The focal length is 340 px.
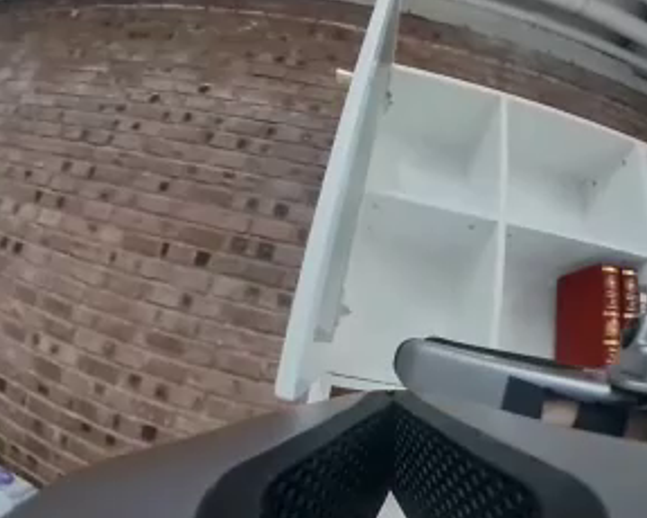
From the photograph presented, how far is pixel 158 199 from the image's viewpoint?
0.96 m

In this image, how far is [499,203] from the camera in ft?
1.94

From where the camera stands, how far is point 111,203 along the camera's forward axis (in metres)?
0.96

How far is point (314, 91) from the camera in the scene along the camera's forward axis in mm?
1025

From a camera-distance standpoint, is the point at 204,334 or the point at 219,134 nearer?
the point at 204,334

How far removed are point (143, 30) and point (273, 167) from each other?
87.7 cm

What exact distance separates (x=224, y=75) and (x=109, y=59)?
0.51 m

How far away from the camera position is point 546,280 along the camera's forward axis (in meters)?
0.75

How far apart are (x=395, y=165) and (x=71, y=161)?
1.05 m

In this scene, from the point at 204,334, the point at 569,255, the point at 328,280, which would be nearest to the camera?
the point at 328,280

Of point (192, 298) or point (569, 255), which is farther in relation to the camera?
point (192, 298)

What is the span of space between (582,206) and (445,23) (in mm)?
889

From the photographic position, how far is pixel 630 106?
0.99 meters

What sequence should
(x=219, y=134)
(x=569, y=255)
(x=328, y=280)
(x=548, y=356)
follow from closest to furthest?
(x=328, y=280) < (x=569, y=255) < (x=548, y=356) < (x=219, y=134)

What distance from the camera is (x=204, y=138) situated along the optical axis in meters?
1.00

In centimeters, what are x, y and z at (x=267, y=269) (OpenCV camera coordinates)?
(-14.7, 2.7, 90.1)

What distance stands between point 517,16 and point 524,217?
0.80 meters

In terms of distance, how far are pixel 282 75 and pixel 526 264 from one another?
0.95 metres

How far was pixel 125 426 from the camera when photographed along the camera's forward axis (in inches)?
32.56

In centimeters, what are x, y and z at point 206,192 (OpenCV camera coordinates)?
(-33.8, -18.5, 95.9)

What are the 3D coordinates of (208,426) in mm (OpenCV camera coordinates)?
(-294, 419, 821)

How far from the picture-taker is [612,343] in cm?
53.4
